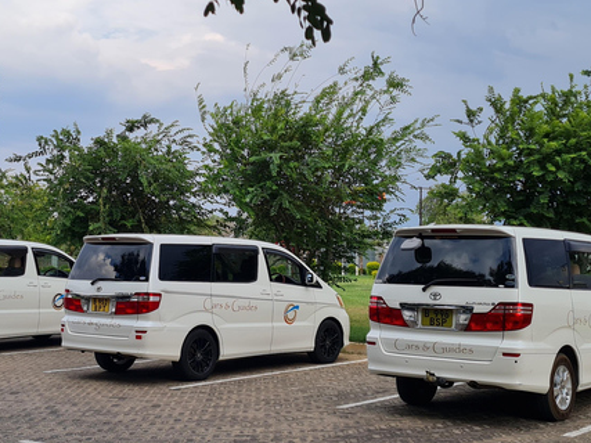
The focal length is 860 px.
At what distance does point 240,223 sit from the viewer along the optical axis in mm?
18151

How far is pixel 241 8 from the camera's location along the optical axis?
5.30 meters

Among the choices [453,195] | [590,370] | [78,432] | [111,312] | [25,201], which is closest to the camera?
[78,432]

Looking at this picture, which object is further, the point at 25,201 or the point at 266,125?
the point at 25,201

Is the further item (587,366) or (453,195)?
(453,195)

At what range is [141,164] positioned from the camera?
60.7 feet

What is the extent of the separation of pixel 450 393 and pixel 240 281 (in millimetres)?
3172

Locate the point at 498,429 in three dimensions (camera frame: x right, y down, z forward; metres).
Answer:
(1.91, 1.97, 8.57)

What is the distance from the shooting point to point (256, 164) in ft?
56.7

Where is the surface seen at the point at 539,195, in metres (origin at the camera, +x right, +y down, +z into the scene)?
(3.92, -0.43, 14.47)

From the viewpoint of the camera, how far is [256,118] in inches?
689

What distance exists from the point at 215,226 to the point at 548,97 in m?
7.49

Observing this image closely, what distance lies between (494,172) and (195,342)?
6088 millimetres

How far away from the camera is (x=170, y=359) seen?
36.5ft

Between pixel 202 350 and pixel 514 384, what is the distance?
456 cm

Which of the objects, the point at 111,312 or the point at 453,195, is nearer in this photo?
the point at 111,312

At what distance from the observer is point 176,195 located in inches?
746

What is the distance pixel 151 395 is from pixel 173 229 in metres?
9.02

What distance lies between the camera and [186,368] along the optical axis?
1124cm

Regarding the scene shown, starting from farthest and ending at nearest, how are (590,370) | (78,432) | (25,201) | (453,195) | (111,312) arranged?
(25,201), (453,195), (111,312), (590,370), (78,432)

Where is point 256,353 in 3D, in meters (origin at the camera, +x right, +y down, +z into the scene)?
(-0.56, 1.86, 12.29)

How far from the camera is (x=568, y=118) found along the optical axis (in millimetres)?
14987

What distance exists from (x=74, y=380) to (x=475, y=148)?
7.85 meters
